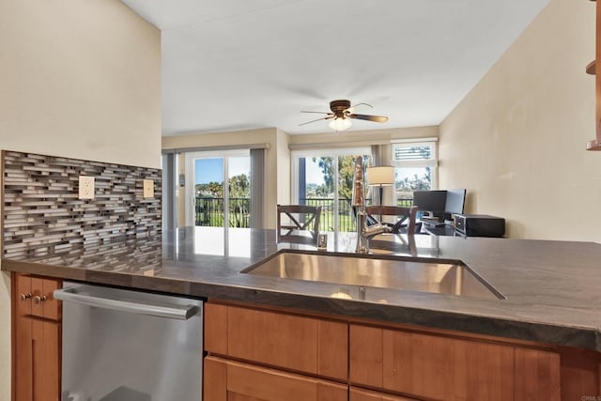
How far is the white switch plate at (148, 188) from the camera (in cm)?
167.8
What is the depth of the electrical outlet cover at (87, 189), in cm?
131.5
